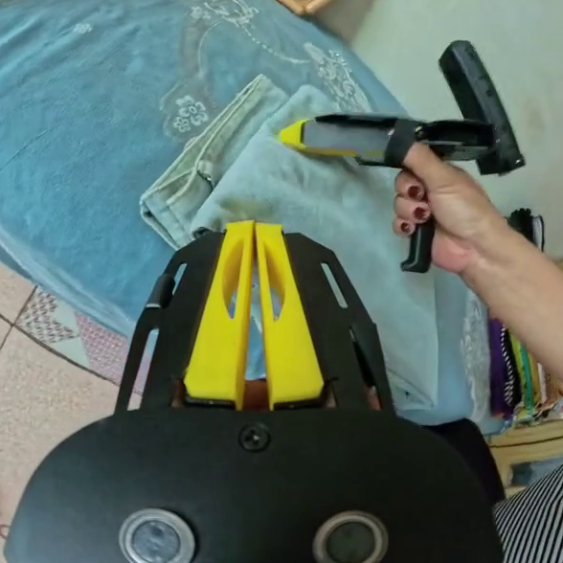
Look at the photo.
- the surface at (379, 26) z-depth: 37 in
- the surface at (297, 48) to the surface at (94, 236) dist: 37 in
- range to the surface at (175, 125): 15 in
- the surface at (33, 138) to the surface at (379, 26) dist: 63 in
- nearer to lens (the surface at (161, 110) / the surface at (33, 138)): the surface at (33, 138)
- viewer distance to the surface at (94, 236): 12 in
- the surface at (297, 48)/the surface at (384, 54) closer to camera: the surface at (297, 48)
